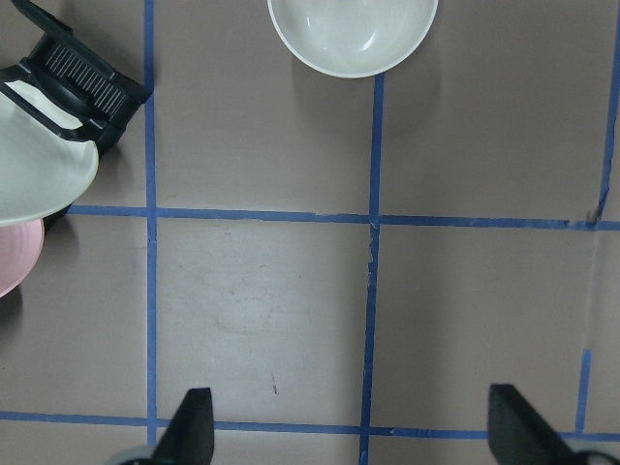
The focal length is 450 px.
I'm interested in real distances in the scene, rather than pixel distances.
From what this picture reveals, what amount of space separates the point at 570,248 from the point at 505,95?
17.7 cm

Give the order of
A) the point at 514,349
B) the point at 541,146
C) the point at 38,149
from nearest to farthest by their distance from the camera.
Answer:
the point at 38,149 < the point at 541,146 < the point at 514,349

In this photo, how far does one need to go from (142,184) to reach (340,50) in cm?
24.5

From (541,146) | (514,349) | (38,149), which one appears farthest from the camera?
(514,349)

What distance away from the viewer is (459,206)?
47.7 centimetres

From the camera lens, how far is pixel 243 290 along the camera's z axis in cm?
49.2

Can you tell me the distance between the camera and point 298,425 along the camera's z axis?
1.679 feet

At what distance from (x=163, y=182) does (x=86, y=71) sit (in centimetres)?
12.9

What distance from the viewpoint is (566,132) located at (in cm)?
46.3

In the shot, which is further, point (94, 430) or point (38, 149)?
point (94, 430)

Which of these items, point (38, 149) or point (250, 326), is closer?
point (38, 149)

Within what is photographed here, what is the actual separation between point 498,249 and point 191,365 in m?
0.358

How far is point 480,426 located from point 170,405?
35.1 centimetres

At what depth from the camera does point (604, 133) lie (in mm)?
463

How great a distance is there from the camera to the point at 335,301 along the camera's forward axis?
1.618 feet

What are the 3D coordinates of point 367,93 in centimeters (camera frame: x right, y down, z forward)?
(5.0, -14.0, 45.9)

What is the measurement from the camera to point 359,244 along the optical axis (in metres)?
0.484

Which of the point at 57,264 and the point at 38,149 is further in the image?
the point at 57,264

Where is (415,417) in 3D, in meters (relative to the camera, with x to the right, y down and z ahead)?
(0.110, 0.210, 0.512)

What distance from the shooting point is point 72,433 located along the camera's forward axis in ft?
1.695

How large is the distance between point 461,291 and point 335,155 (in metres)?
0.199

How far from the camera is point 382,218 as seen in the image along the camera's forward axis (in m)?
0.480

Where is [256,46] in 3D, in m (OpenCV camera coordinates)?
(-0.062, -0.184, 0.453)
